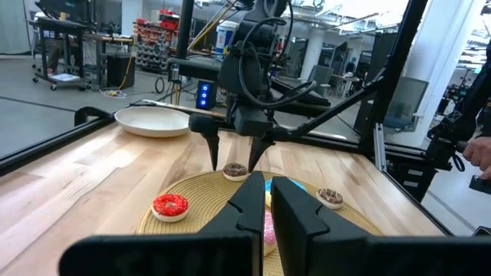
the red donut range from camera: 331 millimetres
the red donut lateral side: Left
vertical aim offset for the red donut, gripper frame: 141 millimetres down
